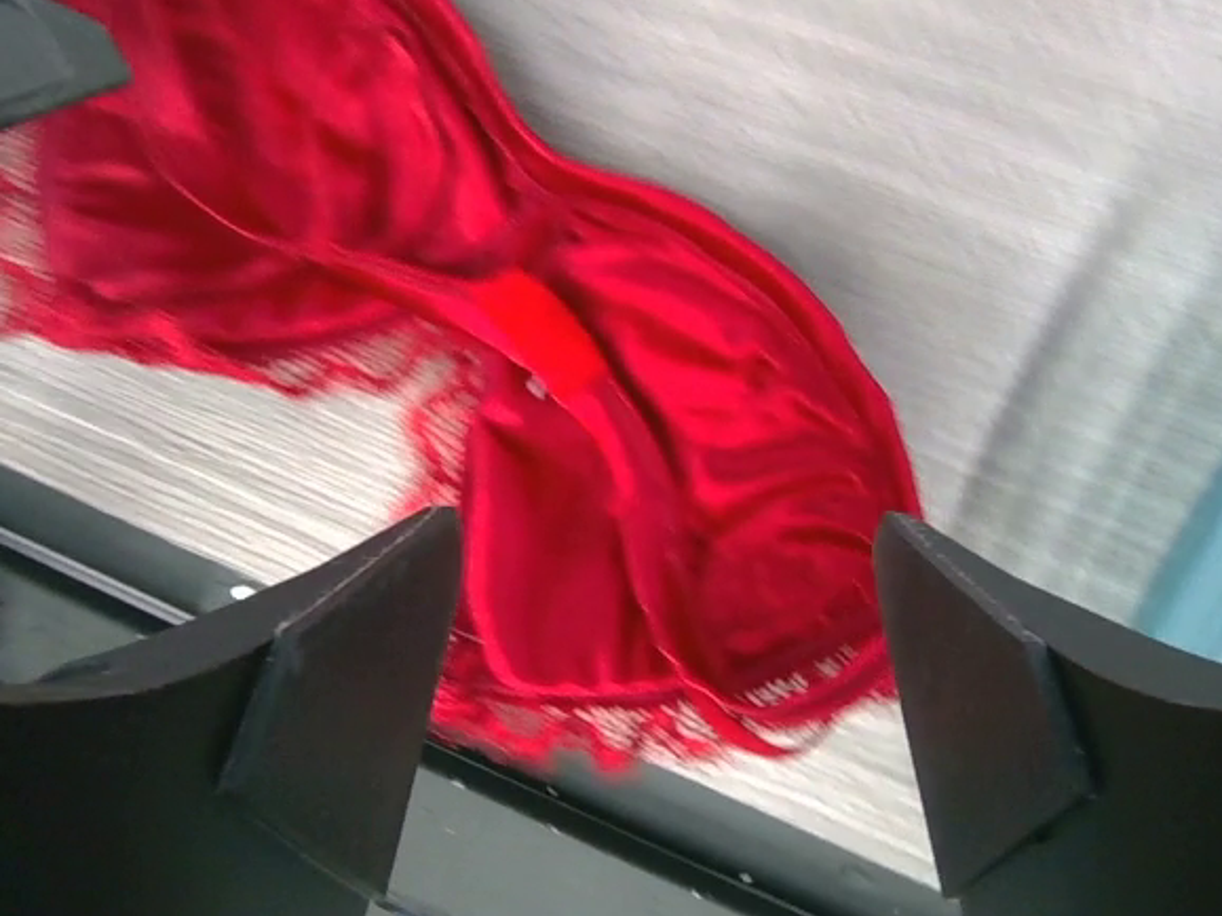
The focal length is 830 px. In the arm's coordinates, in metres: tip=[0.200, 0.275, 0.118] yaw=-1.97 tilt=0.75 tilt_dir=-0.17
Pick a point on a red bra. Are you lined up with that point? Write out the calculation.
Red bra: pixel (311, 203)
Spot straight below the gripper: (730, 458)
Offset right in the picture ≈ -0.121 m
Offset up in the picture ≈ 0.070 m
Picture right, in the arm's axes = (cos(yaw), sin(yaw)) = (cos(-1.97), sin(-1.97)) = (-0.389, -0.921)
Picture up, in the arm's axes = (-sin(yaw), cos(yaw)) = (0.921, -0.389)
Move = offset right * picture right + offset up * picture up = -0.121 * (-0.389, -0.921) + 0.070 * (0.921, -0.389) = (0.112, 0.084) m
Target = tip + move = (0.200, 0.275) + (0.112, 0.084) = (0.312, 0.359) m
Length of the move = sqrt(0.112^2 + 0.084^2) = 0.140 m
Lined up (within 0.02 m)? 0.140 >= 0.02, so no
